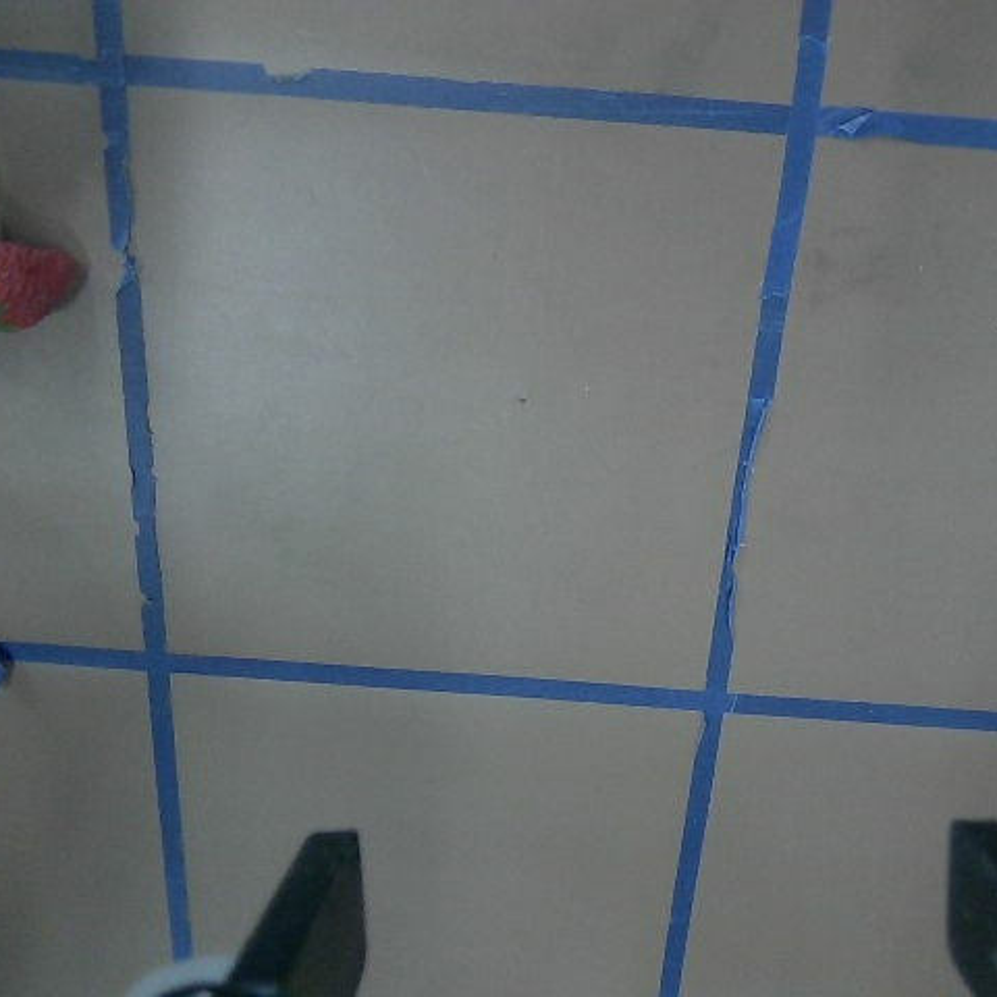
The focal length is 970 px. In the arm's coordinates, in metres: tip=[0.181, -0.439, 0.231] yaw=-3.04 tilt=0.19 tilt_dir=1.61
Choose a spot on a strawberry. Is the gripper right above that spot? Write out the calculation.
Strawberry: pixel (17, 281)
Where the gripper would land: (616, 476)
Offset right in the picture ≈ -0.214 m
Offset up in the picture ≈ 0.084 m
Picture right, in the arm's axes = (cos(yaw), sin(yaw)) = (cos(-3.04), sin(-3.04)) = (-0.995, -0.101)
Picture up, in the arm's axes = (-sin(yaw), cos(yaw)) = (0.101, -0.995)
Move = offset right * picture right + offset up * picture up = -0.214 * (-0.995, -0.101) + 0.084 * (0.101, -0.995) = (0.221, -0.062) m
New position = tip + move = (0.181, -0.439) + (0.221, -0.062) = (0.402, -0.501) m
Distance to move = sqrt(0.221^2 + (-0.062)^2) = 0.230 m
Lined up (within 0.02 m)? 0.230 >= 0.02, so no
